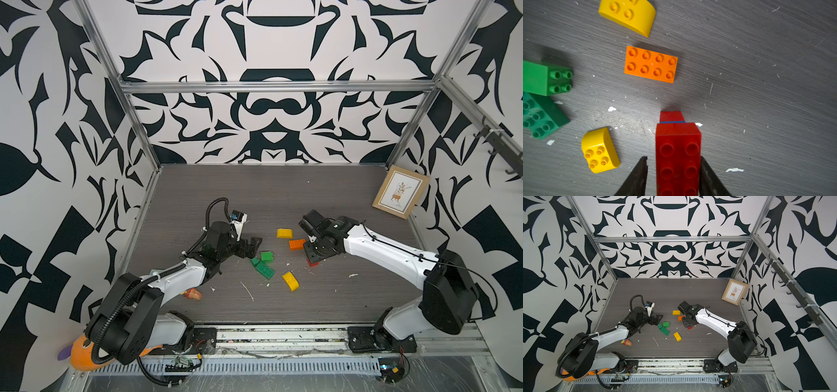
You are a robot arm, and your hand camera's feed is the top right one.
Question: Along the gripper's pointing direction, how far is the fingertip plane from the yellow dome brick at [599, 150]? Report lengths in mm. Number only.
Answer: 42

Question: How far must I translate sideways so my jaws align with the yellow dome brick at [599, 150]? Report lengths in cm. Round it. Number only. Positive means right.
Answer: -10

